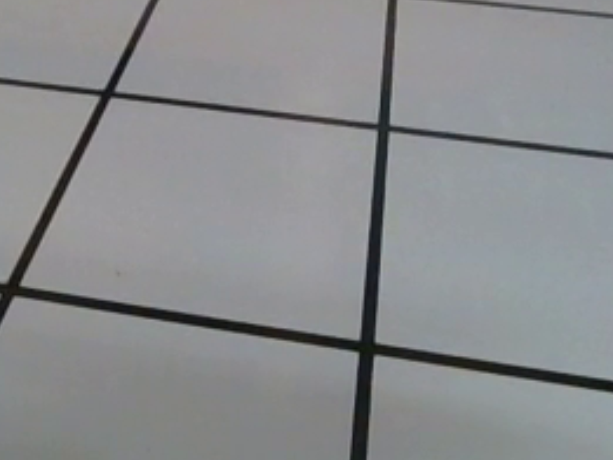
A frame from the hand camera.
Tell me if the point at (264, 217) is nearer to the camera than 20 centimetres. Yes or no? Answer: No
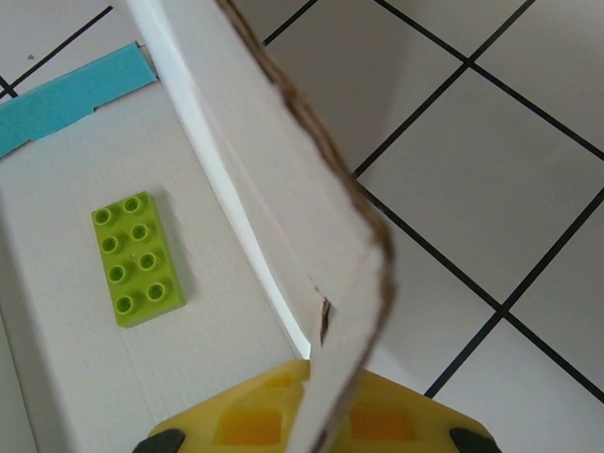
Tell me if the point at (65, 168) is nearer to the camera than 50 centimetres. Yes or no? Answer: Yes
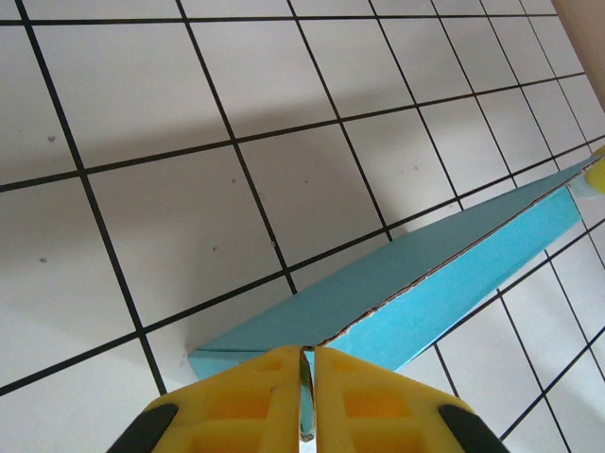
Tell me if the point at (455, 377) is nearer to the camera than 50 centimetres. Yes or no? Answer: Yes
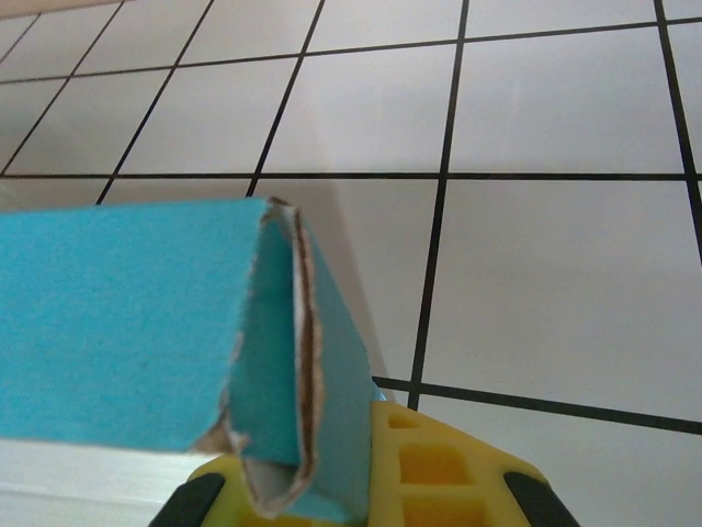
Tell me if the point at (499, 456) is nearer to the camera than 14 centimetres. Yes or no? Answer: Yes
